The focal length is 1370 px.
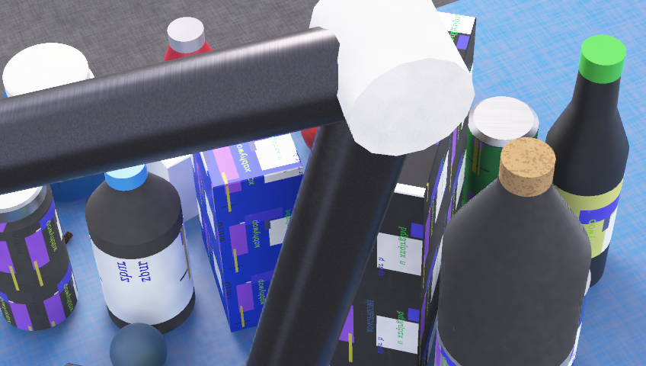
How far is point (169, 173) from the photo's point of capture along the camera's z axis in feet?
3.562

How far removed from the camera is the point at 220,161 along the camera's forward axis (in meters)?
0.951

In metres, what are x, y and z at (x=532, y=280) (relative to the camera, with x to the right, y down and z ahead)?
(0.119, 0.056, 0.780)

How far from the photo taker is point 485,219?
0.780 meters

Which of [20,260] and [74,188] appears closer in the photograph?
[20,260]

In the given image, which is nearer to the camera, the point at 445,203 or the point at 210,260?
the point at 445,203

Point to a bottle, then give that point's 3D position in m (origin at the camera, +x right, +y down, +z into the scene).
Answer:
[141, 249], at (-0.130, 0.048, 0.983)

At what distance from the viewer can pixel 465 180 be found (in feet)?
3.492

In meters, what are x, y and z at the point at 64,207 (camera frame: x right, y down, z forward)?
(-0.217, 0.020, 1.152)

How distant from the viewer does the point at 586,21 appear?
128.8 cm

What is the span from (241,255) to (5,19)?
4.635 feet

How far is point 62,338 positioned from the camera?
1063mm

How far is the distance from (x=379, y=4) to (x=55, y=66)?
532mm

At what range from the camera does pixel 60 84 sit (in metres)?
1.074

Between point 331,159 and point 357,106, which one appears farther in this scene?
point 331,159

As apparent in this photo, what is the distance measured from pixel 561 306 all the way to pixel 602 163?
20.5 centimetres

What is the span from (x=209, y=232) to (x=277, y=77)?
1.462ft

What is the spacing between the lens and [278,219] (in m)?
0.979
